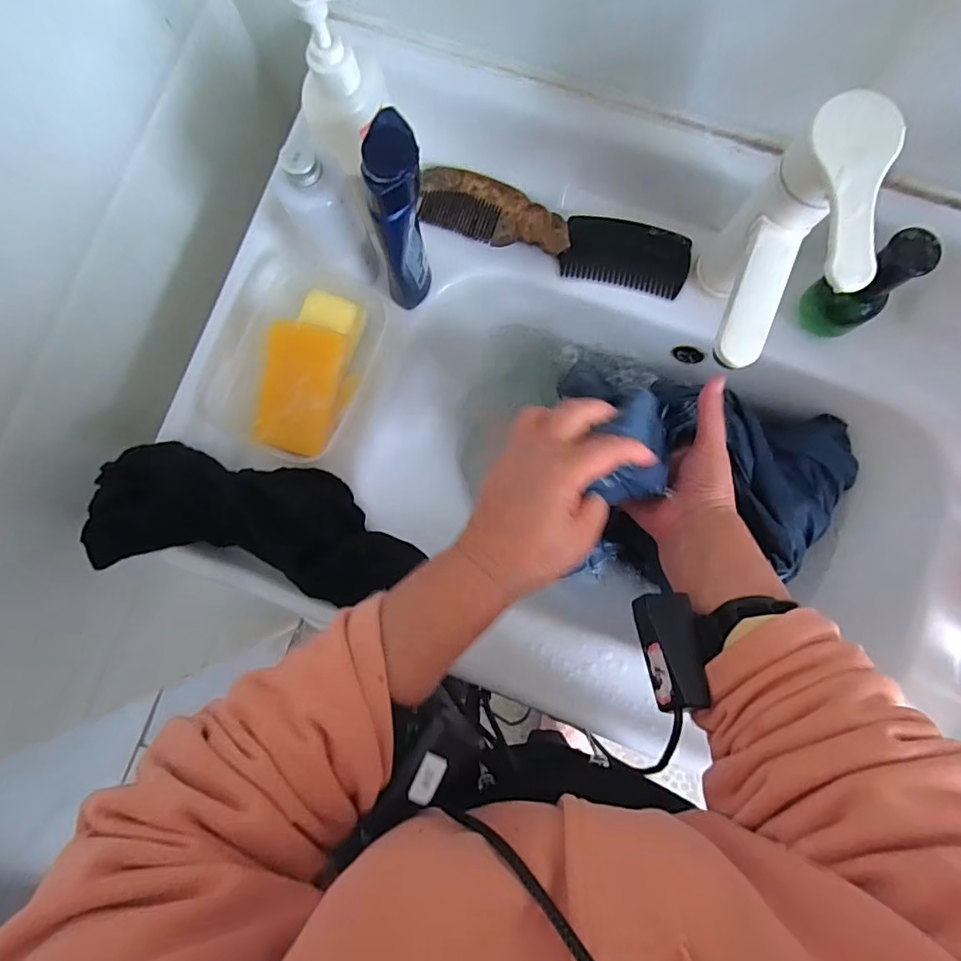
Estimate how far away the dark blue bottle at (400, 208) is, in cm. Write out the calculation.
Opposite edges: (385, 106), (405, 309)
True span: about 15.1 cm
Span in pixels = sqrt((405 - 385)^2 + (309 - 106)^2) = 204 px
Focal length: about 520 px
Depth = focal length * true span / span in pixels = 520 * 15.1 / 204 = 38.5 cm
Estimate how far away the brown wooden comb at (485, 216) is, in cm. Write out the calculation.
Opposite edges: (420, 191), (570, 240)
True span: about 14.2 cm
Span in pixels = sqrt((570 - 420)^2 + (240 - 191)^2) = 158 px
Depth = focal length * true span / span in pixels = 520 * 14.2 / 158 = 46.7 cm
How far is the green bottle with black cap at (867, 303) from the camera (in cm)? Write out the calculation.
Opposite edges: (800, 327), (939, 242)
True span: about 12.5 cm
Span in pixels = sqrt((939 - 800)^2 + (327 - 242)^2) = 163 px
Depth = focal length * true span / span in pixels = 520 * 12.5 / 163 = 39.9 cm
